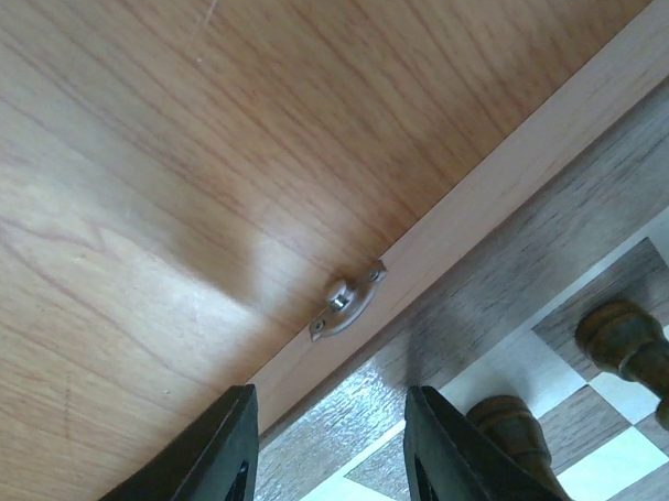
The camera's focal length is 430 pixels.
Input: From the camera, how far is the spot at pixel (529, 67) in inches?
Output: The estimated depth of the spot at pixel (529, 67) from the camera is 3.7 inches.
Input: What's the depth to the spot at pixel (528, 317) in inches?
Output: In camera coordinates, the spot at pixel (528, 317) has a depth of 3.8 inches.
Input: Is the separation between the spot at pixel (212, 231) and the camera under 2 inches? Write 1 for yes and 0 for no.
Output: 0
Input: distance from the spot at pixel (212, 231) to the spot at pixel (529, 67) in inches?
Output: The distance of the spot at pixel (212, 231) from the spot at pixel (529, 67) is about 3.1 inches.
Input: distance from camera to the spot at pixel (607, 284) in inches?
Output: The camera is separated from the spot at pixel (607, 284) by 3.8 inches.
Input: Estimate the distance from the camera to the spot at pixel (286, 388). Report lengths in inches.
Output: The camera is separated from the spot at pixel (286, 388) by 4.2 inches.
